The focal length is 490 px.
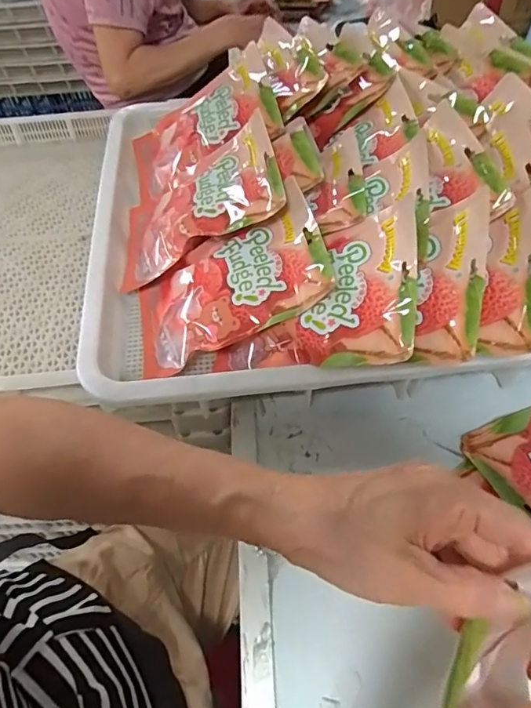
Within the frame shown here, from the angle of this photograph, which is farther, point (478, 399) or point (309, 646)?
point (478, 399)

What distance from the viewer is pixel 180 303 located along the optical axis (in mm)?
510

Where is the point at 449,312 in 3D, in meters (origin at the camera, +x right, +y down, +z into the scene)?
(0.149, -0.034, 0.395)

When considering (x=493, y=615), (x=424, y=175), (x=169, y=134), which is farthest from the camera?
(x=169, y=134)

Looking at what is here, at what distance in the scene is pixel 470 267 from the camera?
39.6 centimetres

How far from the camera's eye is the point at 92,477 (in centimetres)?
25.8

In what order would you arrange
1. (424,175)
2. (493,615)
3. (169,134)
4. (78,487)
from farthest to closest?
(169,134), (424,175), (78,487), (493,615)

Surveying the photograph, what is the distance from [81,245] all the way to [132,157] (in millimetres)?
145

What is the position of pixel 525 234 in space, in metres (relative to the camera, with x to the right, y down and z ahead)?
(0.220, -0.101, 0.413)

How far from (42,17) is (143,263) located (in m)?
1.23

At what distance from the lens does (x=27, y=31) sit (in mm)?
1397

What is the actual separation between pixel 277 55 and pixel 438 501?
0.60 metres

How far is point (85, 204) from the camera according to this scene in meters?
0.72

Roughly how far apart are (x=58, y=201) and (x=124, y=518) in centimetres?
61.4

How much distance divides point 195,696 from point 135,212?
1.737 ft

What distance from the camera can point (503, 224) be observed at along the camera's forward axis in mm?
439

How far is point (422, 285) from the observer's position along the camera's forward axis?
420 mm

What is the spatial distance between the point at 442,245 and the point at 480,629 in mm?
311

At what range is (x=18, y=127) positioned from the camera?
81.1cm

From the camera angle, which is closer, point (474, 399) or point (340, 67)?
point (474, 399)

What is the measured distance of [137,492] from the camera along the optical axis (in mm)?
250

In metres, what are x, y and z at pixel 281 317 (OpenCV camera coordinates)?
(0.015, -0.033, 0.451)
